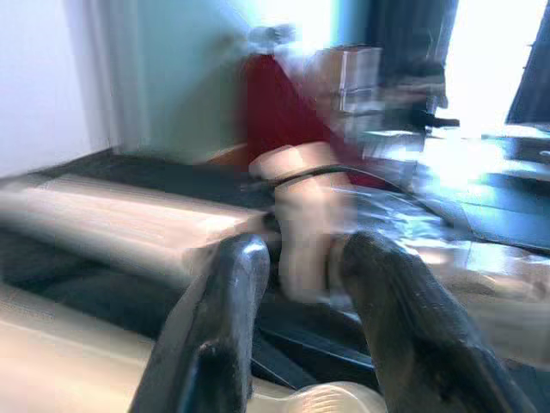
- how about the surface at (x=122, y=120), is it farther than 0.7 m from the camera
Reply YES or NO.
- YES
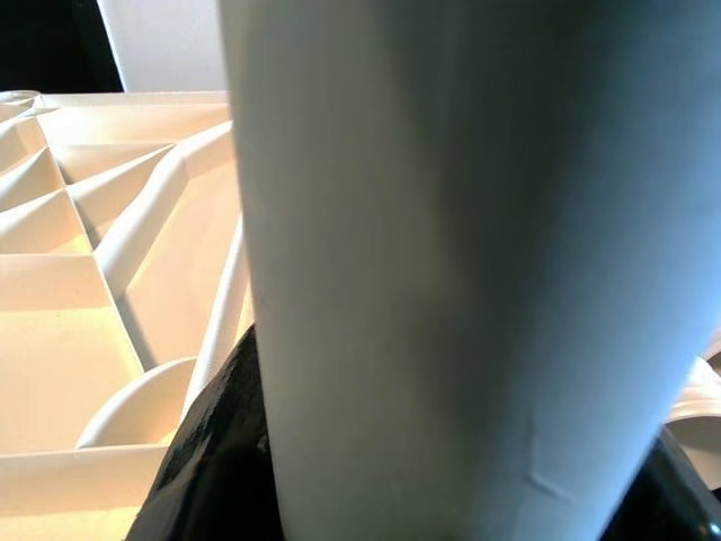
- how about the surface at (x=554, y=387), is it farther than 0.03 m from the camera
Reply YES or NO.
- YES
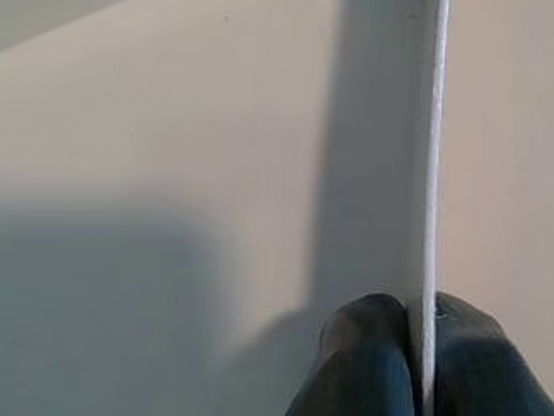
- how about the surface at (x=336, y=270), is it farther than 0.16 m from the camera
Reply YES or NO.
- NO
